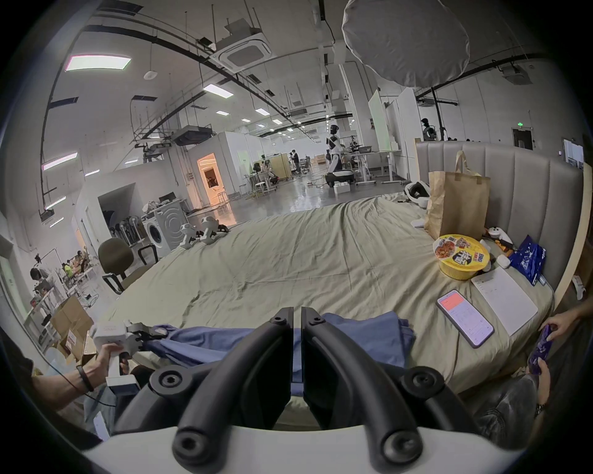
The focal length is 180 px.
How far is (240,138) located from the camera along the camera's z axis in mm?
6740

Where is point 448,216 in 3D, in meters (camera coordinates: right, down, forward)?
(0.495, -0.068, 0.430)

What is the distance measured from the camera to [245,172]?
7074 millimetres

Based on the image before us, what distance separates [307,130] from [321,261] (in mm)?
7312

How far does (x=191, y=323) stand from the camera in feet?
1.43

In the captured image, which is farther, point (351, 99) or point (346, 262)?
point (351, 99)

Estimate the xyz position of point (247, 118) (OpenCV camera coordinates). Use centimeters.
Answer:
(-213.0, -517.6, 631.8)

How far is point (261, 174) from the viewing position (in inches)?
247.35

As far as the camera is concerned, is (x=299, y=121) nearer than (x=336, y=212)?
No

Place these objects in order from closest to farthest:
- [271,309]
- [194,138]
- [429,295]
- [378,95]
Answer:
[429,295] < [271,309] < [378,95] < [194,138]

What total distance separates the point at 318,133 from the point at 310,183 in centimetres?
289.3

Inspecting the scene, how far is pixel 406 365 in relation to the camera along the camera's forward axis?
0.709 ft

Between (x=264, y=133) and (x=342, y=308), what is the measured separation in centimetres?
786.2

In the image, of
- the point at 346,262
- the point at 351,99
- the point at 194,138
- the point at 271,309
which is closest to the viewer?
the point at 271,309

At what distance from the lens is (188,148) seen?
6.42 meters

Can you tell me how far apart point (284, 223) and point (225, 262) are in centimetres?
43.8

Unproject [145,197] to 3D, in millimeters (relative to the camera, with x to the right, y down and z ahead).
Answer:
(-5851, -1545, 5050)

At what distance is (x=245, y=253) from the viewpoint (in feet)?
2.63

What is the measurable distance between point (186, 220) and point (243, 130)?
5.97 meters

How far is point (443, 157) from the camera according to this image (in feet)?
2.14

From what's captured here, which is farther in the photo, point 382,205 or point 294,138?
point 294,138

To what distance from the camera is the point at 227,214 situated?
4601 mm

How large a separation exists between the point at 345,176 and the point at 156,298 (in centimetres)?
409.0
